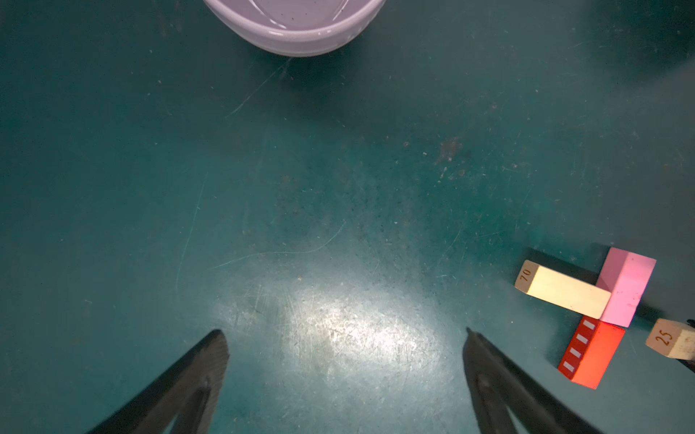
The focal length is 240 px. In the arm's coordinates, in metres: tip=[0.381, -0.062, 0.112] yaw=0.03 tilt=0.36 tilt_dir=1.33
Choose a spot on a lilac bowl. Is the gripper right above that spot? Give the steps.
Lilac bowl: pixel (297, 33)
Going straight down, the gripper lands at: (332, 264)
Error right in the picture ≈ -0.018 m
Error up in the picture ≈ 0.126 m
Picture right, in the arm's axes = (cos(yaw), sin(yaw)) = (cos(0.03), sin(0.03)) = (1.000, 0.030)
Picture up, in the arm's axes = (-sin(yaw), cos(yaw)) = (-0.030, 1.000)
Move = error right × picture right + error up × picture up = -0.018 × (1.000, 0.030) + 0.126 × (-0.030, 1.000) = (-0.022, 0.125) m
Goal = tip + move = (0.381, -0.062) + (-0.022, 0.125) = (0.359, 0.063) m
Length of the move = √((-0.022)² + 0.125²) = 0.127 m
Lined up (within 0.02 m)? 0.127 ≥ 0.02, so no
